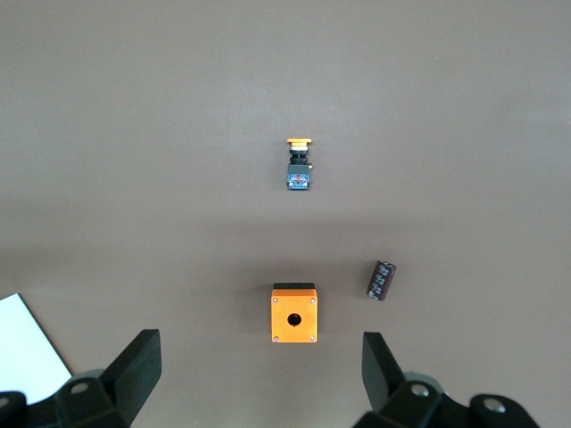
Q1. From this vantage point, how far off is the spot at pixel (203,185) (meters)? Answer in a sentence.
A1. Seen from the camera, the spot at pixel (203,185) lies at a depth of 0.573 m.

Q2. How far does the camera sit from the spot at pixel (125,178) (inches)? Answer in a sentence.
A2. Along the camera's viewing axis, the spot at pixel (125,178) is 22.6 in out.

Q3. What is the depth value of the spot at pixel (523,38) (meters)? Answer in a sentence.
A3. Looking through the camera, the spot at pixel (523,38) is about 0.528 m away.

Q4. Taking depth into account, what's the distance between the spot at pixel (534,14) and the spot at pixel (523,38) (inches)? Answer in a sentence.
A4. Measured in 3D, the distance from the spot at pixel (534,14) to the spot at pixel (523,38) is 1.4 in.

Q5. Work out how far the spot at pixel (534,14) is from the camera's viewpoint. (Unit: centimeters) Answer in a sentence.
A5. In this image, the depth of the spot at pixel (534,14) is roughly 52.3 cm.

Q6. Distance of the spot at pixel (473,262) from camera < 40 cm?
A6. no

